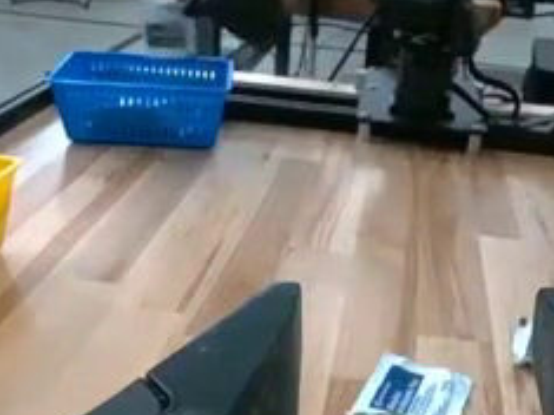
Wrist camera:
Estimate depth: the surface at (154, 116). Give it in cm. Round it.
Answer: 68
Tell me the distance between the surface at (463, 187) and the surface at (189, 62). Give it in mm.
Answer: 276
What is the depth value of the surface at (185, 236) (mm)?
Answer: 538
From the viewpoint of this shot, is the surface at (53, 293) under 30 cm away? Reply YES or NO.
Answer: NO.
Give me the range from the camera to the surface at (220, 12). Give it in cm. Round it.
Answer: 57
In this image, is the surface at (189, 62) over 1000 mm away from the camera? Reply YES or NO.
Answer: NO.
